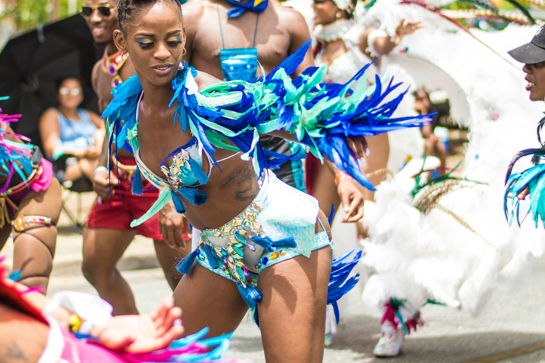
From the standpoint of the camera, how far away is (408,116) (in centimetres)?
362

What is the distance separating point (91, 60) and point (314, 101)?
6.21 metres

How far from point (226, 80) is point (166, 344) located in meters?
1.62

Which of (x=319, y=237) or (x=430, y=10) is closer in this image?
(x=319, y=237)

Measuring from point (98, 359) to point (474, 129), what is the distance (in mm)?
3736

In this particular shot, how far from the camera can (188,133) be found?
8.52 ft

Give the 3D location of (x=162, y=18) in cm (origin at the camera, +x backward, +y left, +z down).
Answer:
(-251, 35, -52)

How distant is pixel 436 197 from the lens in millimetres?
4874

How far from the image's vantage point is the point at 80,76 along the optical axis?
839 cm

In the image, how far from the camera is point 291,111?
2.60 metres

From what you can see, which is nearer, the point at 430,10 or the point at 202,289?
the point at 202,289

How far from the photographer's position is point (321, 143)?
2.59m

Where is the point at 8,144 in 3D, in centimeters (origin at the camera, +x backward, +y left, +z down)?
(-391, 130, -18)

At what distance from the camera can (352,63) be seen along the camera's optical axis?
554 cm

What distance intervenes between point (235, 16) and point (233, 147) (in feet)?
4.98

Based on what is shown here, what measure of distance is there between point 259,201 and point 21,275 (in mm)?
1784

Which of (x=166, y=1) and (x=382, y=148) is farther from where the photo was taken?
(x=382, y=148)

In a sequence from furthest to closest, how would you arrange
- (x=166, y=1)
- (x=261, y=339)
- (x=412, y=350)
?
(x=412, y=350)
(x=261, y=339)
(x=166, y=1)

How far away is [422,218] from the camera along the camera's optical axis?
4.86m

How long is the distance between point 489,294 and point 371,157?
1.29 m

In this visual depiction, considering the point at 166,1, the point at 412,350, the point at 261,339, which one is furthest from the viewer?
the point at 412,350

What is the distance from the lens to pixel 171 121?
2637 mm

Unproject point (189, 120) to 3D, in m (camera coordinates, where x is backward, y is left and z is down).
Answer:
(-2.54, 0.27, -0.20)
